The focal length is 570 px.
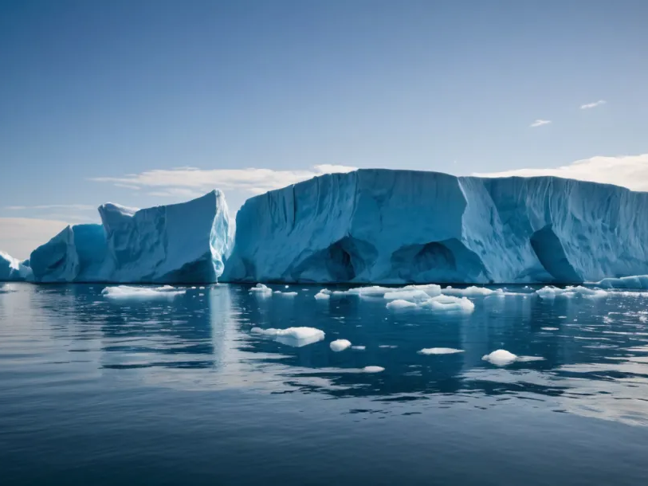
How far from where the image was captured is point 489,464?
3193 millimetres

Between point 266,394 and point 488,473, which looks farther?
point 266,394

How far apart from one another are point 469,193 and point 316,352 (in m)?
22.1

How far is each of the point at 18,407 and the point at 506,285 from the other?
88.0 ft

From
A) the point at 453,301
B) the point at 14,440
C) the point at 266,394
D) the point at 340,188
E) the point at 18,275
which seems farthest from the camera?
the point at 18,275

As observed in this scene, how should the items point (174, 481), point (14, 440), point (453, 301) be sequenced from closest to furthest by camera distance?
1. point (174, 481)
2. point (14, 440)
3. point (453, 301)

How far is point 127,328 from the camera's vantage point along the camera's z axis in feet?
34.3

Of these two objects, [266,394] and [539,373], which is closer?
[266,394]

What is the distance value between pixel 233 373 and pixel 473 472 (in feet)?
10.7

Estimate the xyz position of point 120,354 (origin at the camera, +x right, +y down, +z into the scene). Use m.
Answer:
(-2.50, 1.38, 7.22)

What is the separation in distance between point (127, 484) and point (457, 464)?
1771mm

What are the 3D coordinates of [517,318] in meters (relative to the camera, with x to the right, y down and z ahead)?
(4.10, 1.59, 11.92)

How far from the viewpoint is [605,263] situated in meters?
30.4

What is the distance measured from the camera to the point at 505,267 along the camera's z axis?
2764 centimetres

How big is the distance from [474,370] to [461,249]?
69.1ft

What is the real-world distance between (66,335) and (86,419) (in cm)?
578

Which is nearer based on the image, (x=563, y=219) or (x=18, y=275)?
(x=563, y=219)

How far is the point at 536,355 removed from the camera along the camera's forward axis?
695 cm

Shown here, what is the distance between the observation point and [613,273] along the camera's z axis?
3053 centimetres

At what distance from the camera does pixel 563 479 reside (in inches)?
117

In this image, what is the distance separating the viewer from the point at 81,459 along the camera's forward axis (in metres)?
3.36

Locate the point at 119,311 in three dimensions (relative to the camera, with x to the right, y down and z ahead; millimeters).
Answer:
(-4994, 1694, 14377)

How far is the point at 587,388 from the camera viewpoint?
16.5 feet
